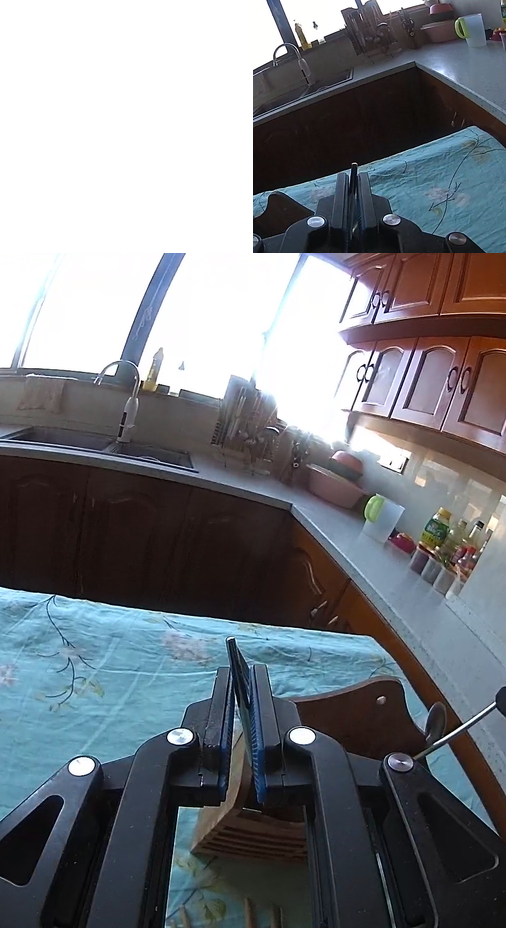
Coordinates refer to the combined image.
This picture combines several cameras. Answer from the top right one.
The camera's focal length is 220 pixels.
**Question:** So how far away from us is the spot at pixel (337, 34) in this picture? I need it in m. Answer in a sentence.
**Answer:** The camera is 1.53m from the spot at pixel (337, 34).

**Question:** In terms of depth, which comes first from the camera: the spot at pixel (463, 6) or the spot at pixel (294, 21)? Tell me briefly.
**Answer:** the spot at pixel (463, 6)

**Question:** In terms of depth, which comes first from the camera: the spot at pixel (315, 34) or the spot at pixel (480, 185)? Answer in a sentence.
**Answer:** Pretty sure it's the spot at pixel (480, 185).

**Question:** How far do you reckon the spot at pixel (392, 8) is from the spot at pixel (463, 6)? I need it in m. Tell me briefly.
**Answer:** Close to 0.58m.

